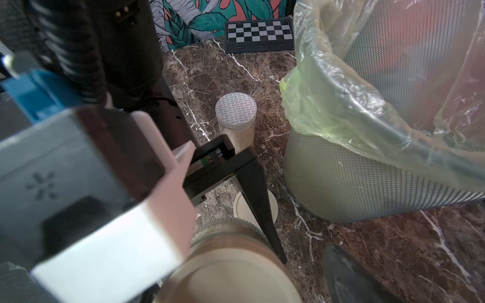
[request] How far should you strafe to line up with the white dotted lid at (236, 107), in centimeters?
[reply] left by 1.0 centimeters
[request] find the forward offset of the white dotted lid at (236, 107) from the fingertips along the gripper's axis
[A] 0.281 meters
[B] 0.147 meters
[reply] [A] 0.281 meters
